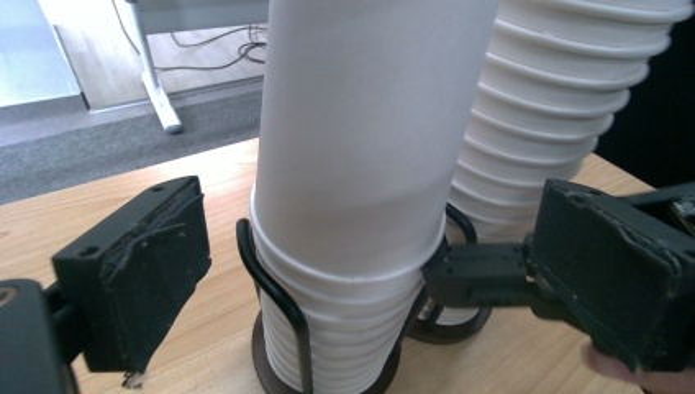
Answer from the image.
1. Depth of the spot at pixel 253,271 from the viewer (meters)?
About 0.153 m.
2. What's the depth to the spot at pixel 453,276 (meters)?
About 0.142 m.
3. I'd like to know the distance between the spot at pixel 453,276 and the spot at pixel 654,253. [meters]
About 0.086 m.
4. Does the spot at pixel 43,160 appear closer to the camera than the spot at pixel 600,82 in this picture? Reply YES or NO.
NO.
